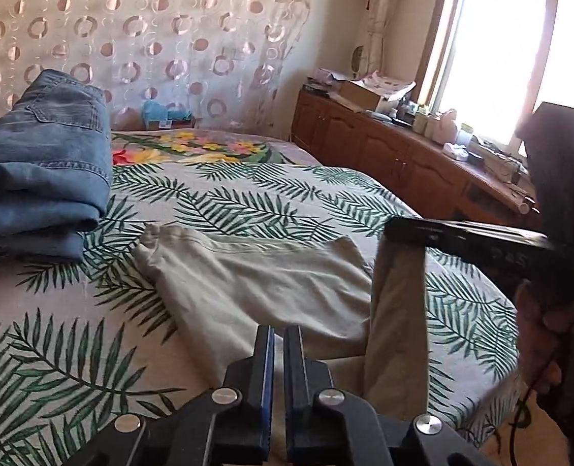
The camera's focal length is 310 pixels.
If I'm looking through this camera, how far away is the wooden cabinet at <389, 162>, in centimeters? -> It's about 166 cm away.
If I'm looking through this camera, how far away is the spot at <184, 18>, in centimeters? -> It's about 158 cm away.
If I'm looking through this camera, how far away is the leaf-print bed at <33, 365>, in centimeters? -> It's about 15 cm away.
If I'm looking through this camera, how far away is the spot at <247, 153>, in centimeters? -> It's about 134 cm away.
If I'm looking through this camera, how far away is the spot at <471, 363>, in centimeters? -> It's about 25 cm away.
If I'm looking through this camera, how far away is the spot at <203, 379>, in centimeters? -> It's about 19 cm away.
